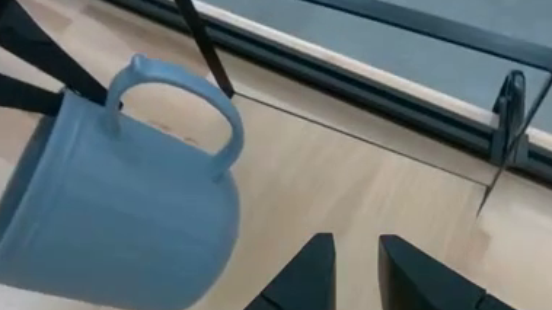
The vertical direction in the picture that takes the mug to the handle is up.
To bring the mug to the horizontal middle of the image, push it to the right.
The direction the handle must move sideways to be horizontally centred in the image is right.
